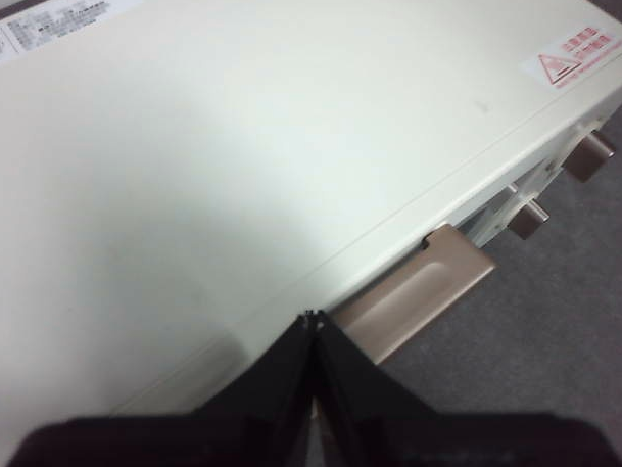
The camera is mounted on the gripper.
What's the spatial distance between point (570, 402) and point (448, 120) in m? Round it. Answer in JSON.
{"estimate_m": 0.26}
Locate a beige handle and estimate the distance from the camera (m). Answer in JSON.
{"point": [418, 294], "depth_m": 0.17}
What depth does the camera see the oven near (214, 160) at in m? Round it. Answer in JSON.
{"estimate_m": 0.19}
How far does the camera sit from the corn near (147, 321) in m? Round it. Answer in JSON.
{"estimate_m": null}
